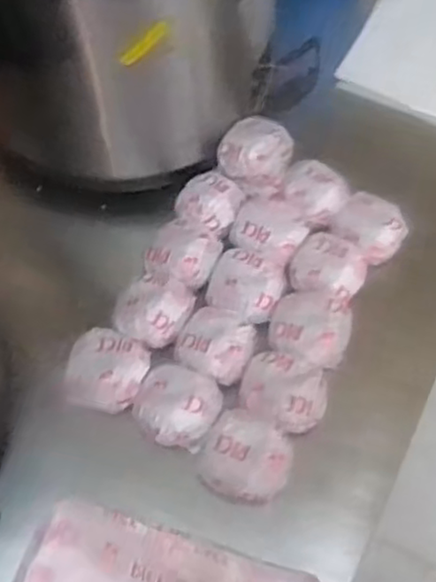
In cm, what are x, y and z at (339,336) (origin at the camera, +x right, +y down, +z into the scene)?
(12.3, 4.5, 69.0)

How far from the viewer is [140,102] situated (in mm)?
778

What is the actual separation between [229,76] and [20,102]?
0.239 m

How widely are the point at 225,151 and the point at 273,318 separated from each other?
0.650 ft

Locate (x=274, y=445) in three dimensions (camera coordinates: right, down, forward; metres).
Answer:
(0.054, 0.142, 0.645)

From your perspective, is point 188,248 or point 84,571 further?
point 188,248

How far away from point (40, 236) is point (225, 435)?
0.379 m

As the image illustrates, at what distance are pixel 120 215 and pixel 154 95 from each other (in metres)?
0.159

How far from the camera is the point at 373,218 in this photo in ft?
2.501

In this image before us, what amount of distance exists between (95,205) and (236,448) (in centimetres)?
36.8

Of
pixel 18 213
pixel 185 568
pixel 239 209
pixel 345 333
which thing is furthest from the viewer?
pixel 18 213

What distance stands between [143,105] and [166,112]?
0.088 feet

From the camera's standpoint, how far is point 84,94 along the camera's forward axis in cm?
77.4

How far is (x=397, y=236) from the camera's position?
2.468 feet

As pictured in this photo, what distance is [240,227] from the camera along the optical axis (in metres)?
0.762

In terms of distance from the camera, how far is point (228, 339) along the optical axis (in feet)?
2.263

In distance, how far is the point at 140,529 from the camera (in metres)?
0.663

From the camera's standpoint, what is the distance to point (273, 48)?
1028 millimetres

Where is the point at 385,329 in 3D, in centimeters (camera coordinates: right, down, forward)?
(21.6, 4.9, 87.5)

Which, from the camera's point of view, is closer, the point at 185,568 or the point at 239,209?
the point at 185,568

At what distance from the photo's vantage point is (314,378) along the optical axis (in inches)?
26.41

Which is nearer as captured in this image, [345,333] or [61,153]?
[345,333]

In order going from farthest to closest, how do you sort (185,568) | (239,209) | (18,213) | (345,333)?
(18,213) > (239,209) > (345,333) > (185,568)
